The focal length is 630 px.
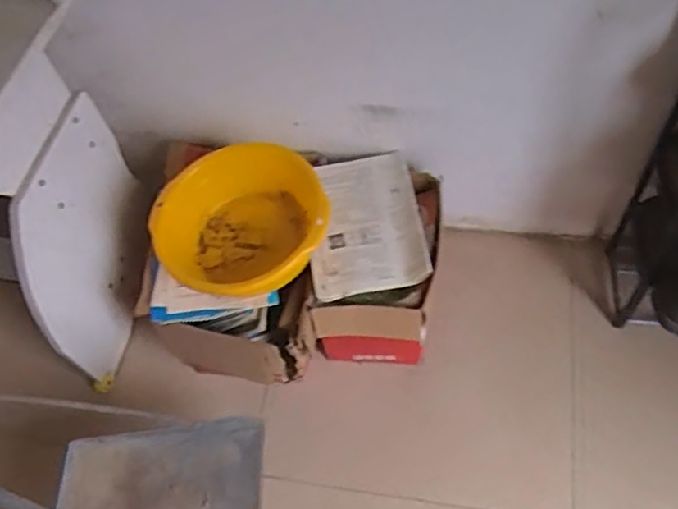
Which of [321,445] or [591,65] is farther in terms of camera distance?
[321,445]

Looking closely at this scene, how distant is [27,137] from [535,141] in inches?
35.75

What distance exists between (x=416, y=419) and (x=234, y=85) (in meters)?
0.774

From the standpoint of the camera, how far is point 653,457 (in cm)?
117.1

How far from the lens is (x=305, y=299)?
1.138 metres

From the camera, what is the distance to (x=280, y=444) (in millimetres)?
1357

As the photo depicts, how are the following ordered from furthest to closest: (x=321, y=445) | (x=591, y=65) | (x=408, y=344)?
(x=321, y=445), (x=408, y=344), (x=591, y=65)

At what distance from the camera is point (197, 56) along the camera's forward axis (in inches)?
48.41

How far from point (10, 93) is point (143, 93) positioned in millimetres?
418

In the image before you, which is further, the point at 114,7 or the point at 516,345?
the point at 516,345

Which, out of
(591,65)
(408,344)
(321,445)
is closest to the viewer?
(591,65)

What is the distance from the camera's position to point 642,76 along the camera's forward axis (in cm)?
104.4

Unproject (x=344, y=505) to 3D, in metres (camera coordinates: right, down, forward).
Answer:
(0.011, 0.474, 1.194)

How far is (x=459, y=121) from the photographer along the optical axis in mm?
1218

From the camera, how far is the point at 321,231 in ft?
3.481

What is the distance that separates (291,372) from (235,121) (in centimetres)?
52.8

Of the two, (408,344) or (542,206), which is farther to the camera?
(542,206)

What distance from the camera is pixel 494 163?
1.294m

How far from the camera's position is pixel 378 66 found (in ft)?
3.669

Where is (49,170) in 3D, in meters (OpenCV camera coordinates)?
(-0.499, -0.145, 1.117)

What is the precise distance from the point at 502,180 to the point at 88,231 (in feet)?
2.765

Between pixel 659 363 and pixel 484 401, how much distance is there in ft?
1.197

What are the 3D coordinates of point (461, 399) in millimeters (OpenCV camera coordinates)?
(251, 297, 1284)
